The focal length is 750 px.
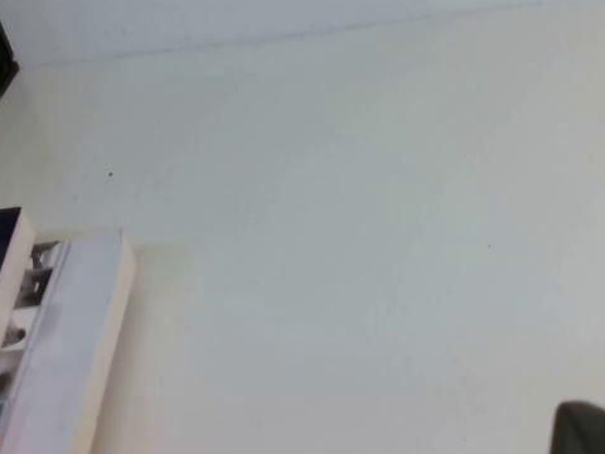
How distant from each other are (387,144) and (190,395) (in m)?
0.20

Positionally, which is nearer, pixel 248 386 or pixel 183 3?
pixel 248 386

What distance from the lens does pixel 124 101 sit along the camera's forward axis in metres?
0.54

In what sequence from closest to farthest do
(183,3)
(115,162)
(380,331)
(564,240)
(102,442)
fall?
(102,442) < (380,331) < (564,240) < (115,162) < (183,3)

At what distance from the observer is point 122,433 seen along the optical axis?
0.31m

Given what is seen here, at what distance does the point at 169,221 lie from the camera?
1.383 feet

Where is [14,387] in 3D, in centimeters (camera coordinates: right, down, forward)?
(-11.5, 6.4, 30.2)

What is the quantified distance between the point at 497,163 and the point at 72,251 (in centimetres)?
23.0

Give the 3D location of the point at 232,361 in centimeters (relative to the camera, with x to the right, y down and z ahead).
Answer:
(-3.1, 5.9, 33.3)

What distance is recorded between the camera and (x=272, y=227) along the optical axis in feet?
1.32

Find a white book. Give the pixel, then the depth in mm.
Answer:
[53, 373], 306 mm

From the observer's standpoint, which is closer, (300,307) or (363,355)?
(363,355)

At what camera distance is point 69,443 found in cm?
27.8

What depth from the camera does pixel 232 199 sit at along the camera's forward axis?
429mm

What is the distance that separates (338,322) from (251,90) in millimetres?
237

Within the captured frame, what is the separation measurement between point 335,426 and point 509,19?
37.1 cm

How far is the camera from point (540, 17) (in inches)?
21.76

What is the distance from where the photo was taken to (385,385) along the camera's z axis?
12.21 inches
